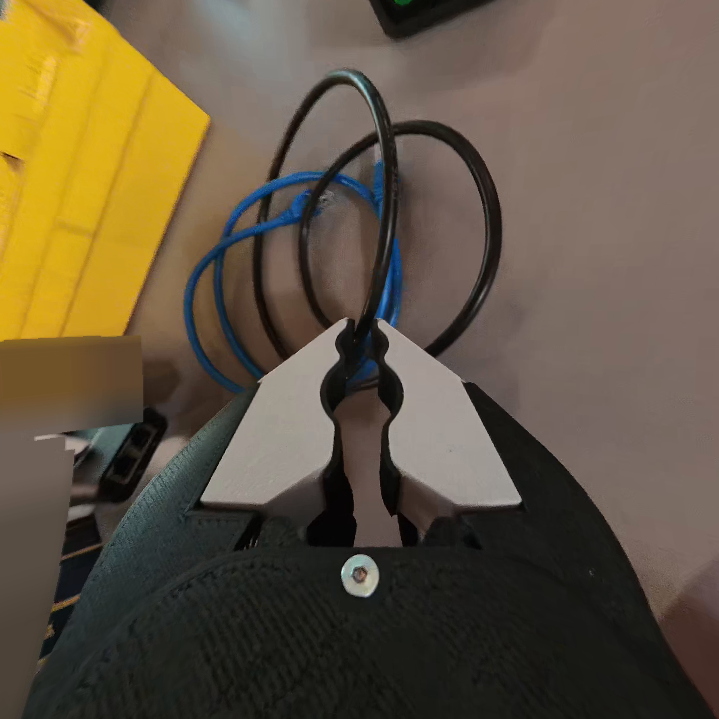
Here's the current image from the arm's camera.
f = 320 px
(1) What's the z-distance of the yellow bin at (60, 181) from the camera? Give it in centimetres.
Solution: 23.0 centimetres
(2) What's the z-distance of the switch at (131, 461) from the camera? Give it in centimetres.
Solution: 18.3 centimetres
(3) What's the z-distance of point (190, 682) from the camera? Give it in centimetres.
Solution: 4.2 centimetres
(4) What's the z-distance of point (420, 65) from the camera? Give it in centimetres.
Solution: 18.7 centimetres
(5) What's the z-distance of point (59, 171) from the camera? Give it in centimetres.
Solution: 22.6 centimetres
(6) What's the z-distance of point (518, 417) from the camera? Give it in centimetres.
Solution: 15.5 centimetres
